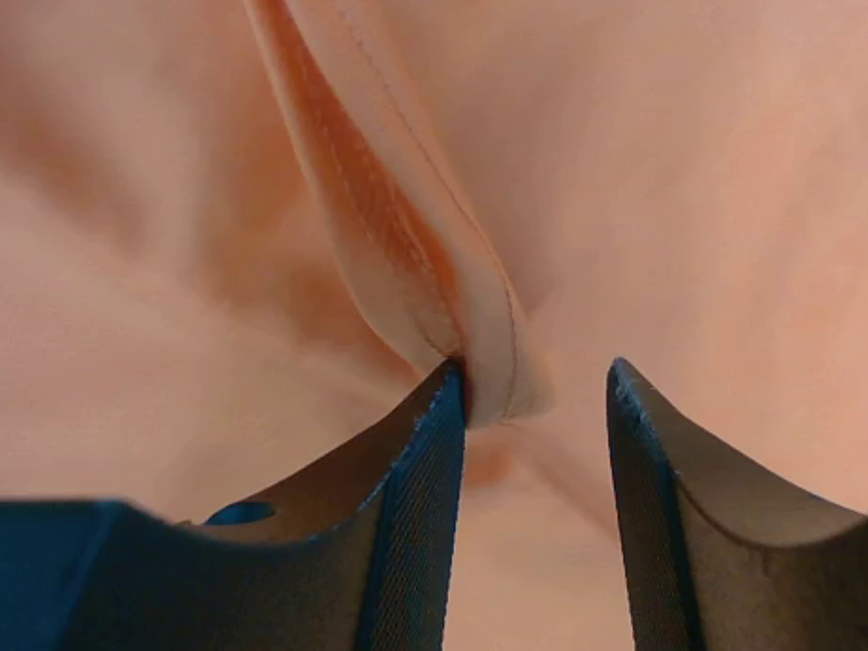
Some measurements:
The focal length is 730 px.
end effector tip to the cloth @ x=772, y=123 distance: 105 mm
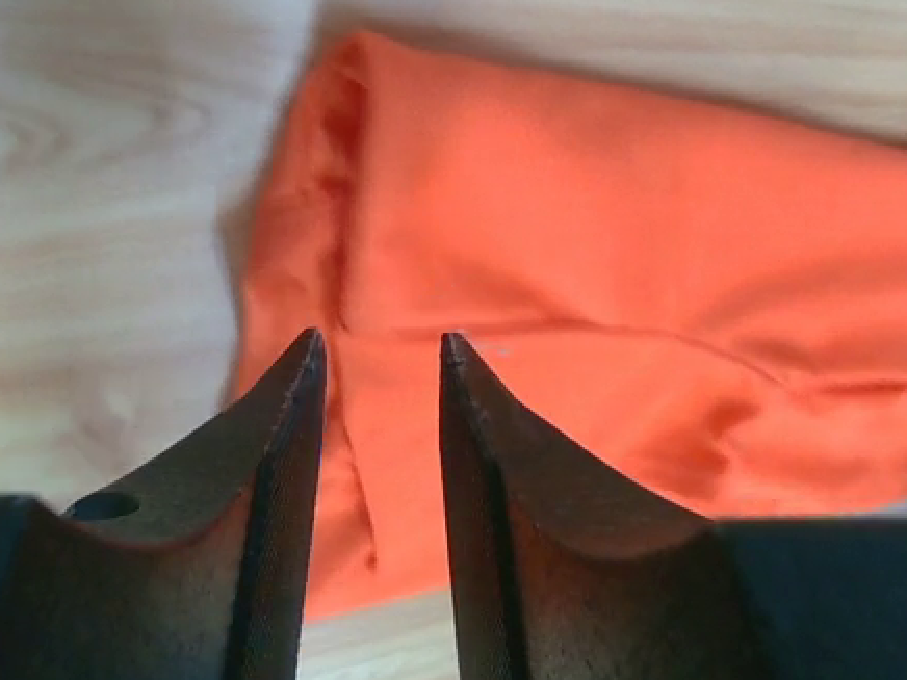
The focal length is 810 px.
end effector tip to the orange cloth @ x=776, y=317 distance: 201 mm
